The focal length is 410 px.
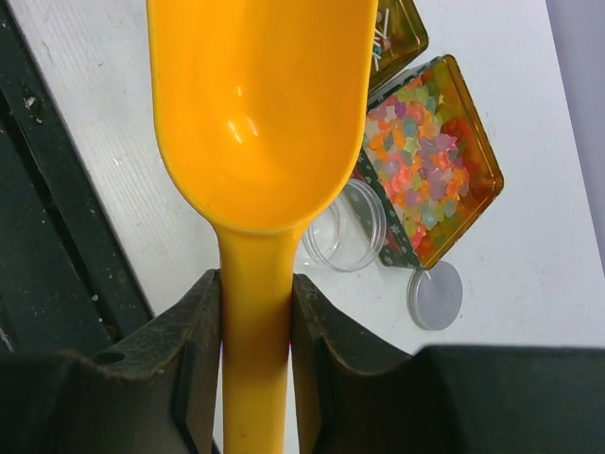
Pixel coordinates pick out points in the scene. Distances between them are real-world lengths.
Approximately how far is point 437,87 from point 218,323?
17.44 inches

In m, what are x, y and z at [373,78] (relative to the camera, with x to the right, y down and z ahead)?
(0.073, -0.154, 0.432)

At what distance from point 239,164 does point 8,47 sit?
0.265 meters

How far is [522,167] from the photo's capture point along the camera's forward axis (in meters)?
0.616

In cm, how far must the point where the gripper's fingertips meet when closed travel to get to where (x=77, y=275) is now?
21.0

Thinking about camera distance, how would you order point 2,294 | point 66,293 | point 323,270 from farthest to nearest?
1. point 323,270
2. point 66,293
3. point 2,294

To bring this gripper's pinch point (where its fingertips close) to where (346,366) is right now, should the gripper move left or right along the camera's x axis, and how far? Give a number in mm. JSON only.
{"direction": "right", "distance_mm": 24}

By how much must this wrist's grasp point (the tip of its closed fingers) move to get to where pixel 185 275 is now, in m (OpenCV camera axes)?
(-0.081, 0.023, 0.191)

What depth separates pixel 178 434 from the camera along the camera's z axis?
6.4 cm

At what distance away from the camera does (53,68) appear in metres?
0.282

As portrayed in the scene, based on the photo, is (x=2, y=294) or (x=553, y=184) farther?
(x=553, y=184)

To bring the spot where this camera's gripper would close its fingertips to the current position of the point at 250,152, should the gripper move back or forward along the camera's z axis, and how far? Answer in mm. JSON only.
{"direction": "back", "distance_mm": 32}

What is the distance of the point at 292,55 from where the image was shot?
0.110 m

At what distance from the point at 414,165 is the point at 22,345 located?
40.7 centimetres

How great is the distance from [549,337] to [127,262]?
637 mm

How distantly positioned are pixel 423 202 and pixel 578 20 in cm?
41.6

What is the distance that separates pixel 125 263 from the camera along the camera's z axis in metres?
0.314

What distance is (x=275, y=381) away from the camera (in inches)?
5.34

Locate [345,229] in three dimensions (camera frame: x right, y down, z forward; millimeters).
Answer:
(44, 2, 435)

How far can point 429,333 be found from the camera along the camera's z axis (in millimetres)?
507

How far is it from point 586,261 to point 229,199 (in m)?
0.783

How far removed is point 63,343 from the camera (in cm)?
28.6

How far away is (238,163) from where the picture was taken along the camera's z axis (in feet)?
0.382

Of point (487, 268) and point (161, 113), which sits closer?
point (161, 113)

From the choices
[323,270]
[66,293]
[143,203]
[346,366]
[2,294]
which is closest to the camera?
[346,366]

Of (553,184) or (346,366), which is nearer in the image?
(346,366)

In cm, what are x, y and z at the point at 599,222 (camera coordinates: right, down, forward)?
(49.8, -0.7, 73.5)
